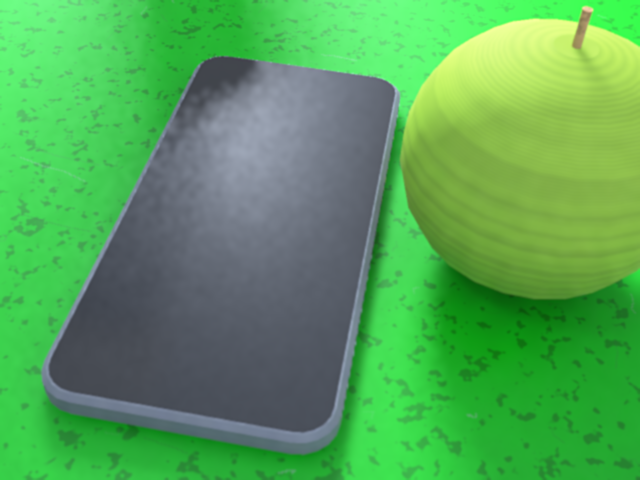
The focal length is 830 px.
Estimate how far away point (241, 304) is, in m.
0.23
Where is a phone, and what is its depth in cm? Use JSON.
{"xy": [237, 262], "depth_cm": 23.6}
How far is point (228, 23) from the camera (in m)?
0.34
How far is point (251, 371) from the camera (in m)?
0.21
